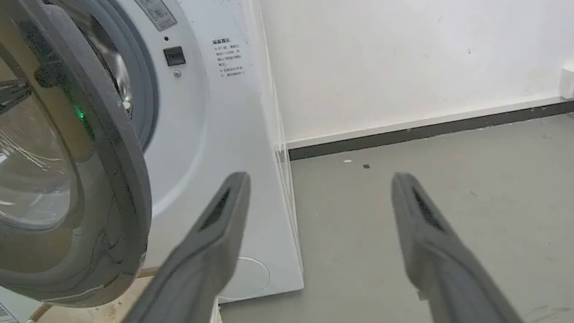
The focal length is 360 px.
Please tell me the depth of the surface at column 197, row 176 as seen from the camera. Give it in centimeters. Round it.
About 53 centimetres from the camera.
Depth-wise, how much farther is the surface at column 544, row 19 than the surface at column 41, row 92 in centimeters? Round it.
The surface at column 544, row 19 is farther by 66 centimetres.
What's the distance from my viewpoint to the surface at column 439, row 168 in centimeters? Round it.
Maybe 95 centimetres.
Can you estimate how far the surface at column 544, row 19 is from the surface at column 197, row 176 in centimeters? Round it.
Somewhere around 102 centimetres.
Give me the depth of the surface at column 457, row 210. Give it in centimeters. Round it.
I'd say 81 centimetres.
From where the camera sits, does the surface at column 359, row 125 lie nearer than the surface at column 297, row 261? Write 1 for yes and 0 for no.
0
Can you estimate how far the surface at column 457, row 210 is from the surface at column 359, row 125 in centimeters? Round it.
Looks like 38 centimetres.
